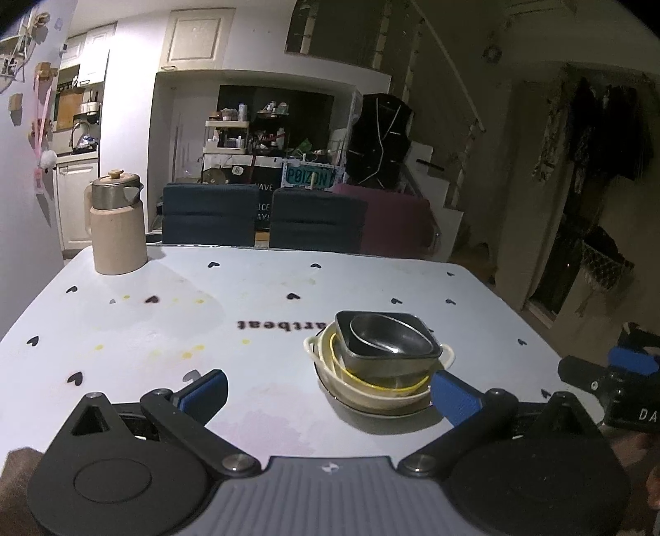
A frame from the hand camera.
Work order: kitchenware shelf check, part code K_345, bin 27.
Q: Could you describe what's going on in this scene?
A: A black gripper with blue pads faces a white table decorated with small dark hearts, where a beige jug and a stack of nested bowls and dishes stand. Behind the table are dark chairs and a maroon one, with kitchen cabinets and shelves further back. A staircase rises behind them, and dark clothes hang on the right.
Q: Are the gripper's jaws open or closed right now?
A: The jaws are open, with a wide gap between the blue pads.
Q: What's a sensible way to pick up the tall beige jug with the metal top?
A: Grip it around its body, keeping it upright in case there is liquid inside.
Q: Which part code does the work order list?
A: The work order lists part code K_345.
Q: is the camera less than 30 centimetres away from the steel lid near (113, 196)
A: No
